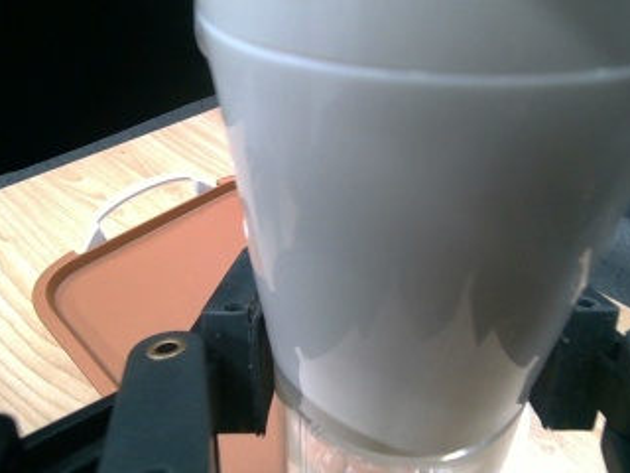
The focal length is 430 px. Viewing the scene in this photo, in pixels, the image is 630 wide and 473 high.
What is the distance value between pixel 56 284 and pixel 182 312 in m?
0.078

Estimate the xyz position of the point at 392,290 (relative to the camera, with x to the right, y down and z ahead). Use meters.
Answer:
(0.009, 0.007, 0.051)

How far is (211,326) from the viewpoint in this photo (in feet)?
0.250

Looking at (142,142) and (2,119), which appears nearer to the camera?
(142,142)

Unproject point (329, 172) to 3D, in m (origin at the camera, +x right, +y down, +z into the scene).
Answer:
(0.002, -0.007, 0.044)

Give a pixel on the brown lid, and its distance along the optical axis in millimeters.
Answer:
[150, 286], 273 millimeters

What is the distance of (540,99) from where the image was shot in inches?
1.42

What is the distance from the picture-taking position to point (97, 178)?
0.505 meters

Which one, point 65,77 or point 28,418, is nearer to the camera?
point 28,418

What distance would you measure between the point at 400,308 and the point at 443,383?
0.059 feet

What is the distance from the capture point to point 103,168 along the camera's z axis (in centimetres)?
52.1

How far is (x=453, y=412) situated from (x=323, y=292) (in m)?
0.032

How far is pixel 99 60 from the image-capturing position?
0.986 metres

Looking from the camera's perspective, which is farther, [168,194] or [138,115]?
[138,115]

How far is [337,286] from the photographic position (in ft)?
0.176

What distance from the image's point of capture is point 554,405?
7.6 cm

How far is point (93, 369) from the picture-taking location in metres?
0.222

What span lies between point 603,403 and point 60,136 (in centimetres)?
113.0
